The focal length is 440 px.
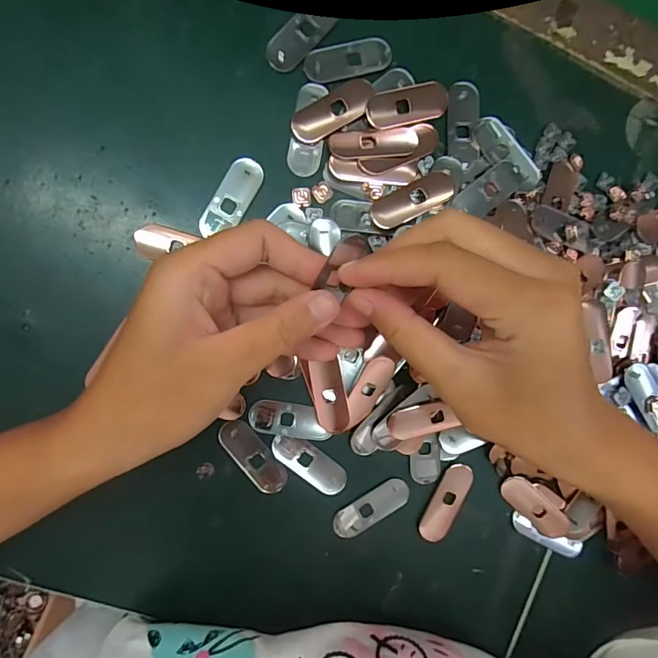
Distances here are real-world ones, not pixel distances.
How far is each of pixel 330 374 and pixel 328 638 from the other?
14.0 centimetres

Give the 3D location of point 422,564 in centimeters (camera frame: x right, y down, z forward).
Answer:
(5.8, 14.5, 27.4)

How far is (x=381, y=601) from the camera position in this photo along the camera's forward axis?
27.4cm

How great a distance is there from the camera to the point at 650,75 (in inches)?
10.97

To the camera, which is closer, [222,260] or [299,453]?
[222,260]

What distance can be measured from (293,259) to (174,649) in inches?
7.91

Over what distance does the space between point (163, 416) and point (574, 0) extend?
1.082 feet

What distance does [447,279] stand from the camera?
0.161m

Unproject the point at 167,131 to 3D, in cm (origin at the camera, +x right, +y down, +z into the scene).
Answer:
(-23.6, -28.9, 64.9)

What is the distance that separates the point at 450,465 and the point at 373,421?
0.056 meters

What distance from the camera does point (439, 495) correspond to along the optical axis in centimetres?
27.2

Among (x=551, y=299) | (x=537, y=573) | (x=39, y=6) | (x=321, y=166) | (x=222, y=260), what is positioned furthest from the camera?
(x=39, y=6)

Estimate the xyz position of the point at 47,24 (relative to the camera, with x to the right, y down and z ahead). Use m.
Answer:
(-0.318, -0.343, 0.499)

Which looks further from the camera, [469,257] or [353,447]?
[353,447]

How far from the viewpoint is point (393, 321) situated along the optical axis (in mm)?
184

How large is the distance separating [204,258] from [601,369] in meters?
0.236

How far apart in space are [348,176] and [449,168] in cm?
6.0

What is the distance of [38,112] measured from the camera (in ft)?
1.700

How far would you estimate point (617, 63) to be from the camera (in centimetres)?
27.5

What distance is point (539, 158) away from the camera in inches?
10.56

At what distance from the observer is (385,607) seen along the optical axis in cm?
27.5

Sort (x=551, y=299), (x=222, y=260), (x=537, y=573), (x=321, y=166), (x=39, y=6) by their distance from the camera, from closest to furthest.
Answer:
(x=551, y=299)
(x=222, y=260)
(x=321, y=166)
(x=537, y=573)
(x=39, y=6)

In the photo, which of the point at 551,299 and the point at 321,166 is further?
the point at 321,166
